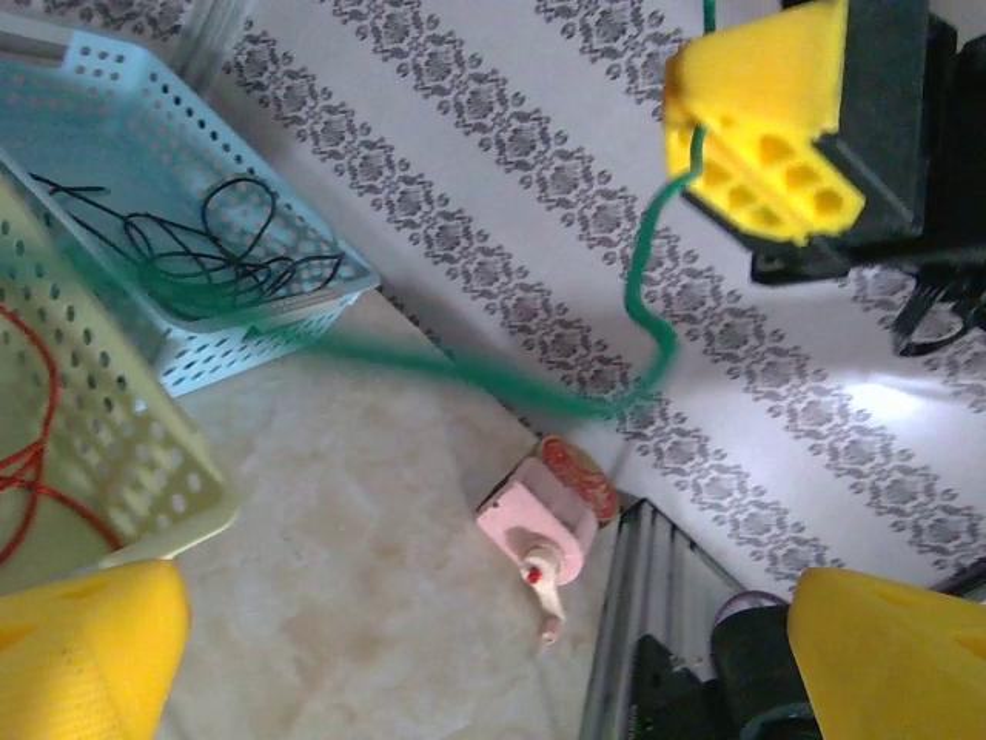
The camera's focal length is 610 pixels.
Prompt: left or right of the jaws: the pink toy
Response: I'd say right.

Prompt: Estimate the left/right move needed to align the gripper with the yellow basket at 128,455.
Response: Around 0.168 m left.

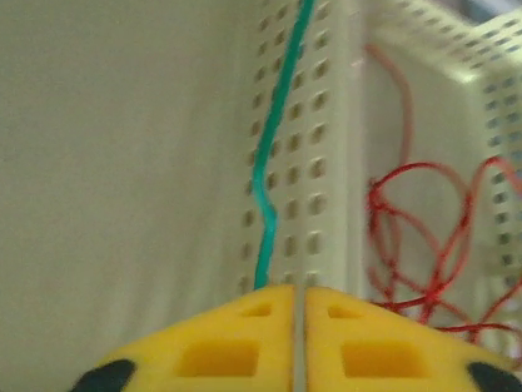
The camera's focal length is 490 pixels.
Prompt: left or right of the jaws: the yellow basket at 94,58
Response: I'd say left.

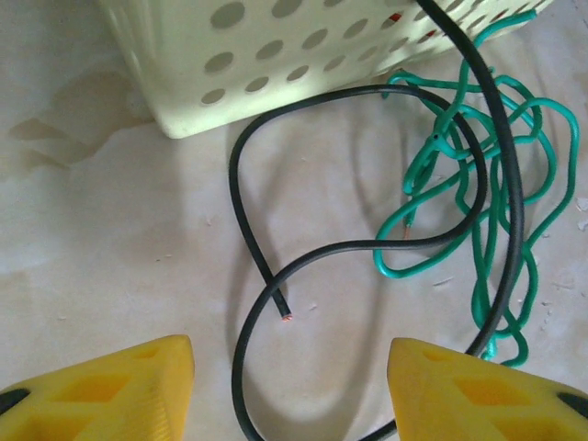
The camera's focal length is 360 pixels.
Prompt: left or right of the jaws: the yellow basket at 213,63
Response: I'd say left.

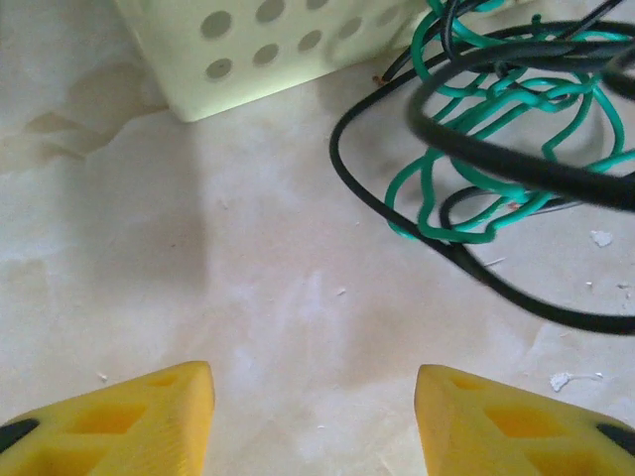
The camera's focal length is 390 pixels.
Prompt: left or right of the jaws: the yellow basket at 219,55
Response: I'd say left.

